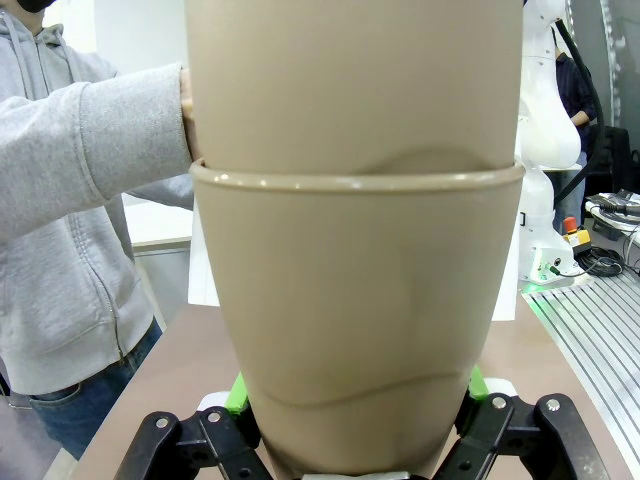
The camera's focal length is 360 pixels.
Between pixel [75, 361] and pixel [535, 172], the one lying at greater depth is pixel [535, 172].
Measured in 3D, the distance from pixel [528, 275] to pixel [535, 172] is 25.7 centimetres.
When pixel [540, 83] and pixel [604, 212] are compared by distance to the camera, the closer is pixel [540, 83].
